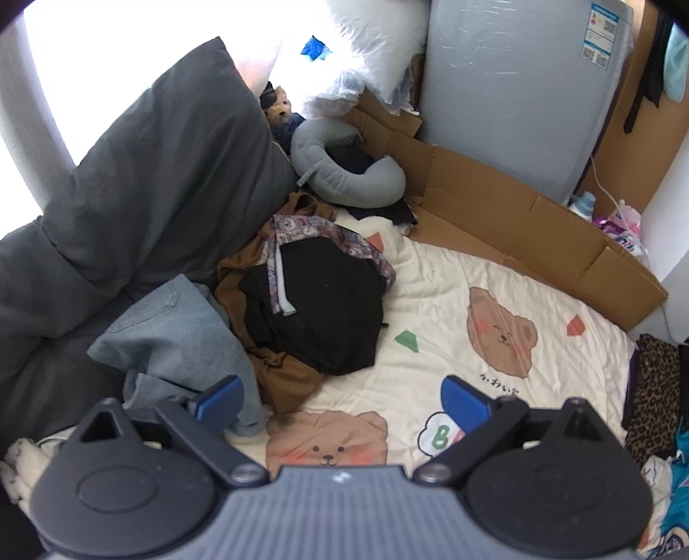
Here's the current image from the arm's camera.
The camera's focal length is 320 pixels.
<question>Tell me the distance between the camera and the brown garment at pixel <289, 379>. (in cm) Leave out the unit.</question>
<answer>55.2</answer>
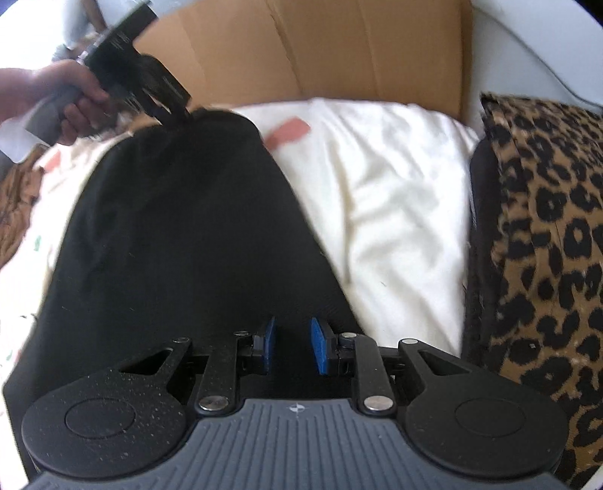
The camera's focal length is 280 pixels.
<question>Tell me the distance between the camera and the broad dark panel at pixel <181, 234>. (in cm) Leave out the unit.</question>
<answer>23.2</answer>
